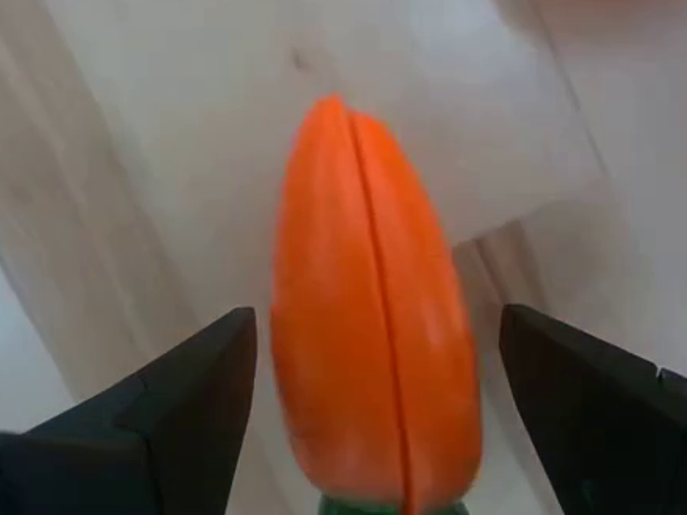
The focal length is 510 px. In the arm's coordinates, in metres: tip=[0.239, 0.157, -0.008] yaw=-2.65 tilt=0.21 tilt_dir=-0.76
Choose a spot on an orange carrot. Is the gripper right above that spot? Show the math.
Orange carrot: at (374, 350)
Where the gripper would land: (380, 324)
Error right in the image ≈ -0.001 m
Error up in the image ≈ 0.004 m
Image right, in the arm's axes = (cos(yaw), sin(yaw)) = (cos(-2.65), sin(-2.65)) = (-0.882, -0.472)
Image up, in the arm's axes = (-sin(yaw), cos(yaw)) = (0.472, -0.882)
Move = error right * image right + error up * image up = -0.001 * (-0.882, -0.472) + 0.004 * (0.472, -0.882) = (0.003, -0.003) m
New position = tip + move = (0.239, 0.157) + (0.003, -0.003) = (0.242, 0.154) m
Length of the move = sqrt(0.003^2 + (-0.003)^2) = 0.004 m
Lined up (within 0.02 m)? 0.004 < 0.02, so yes
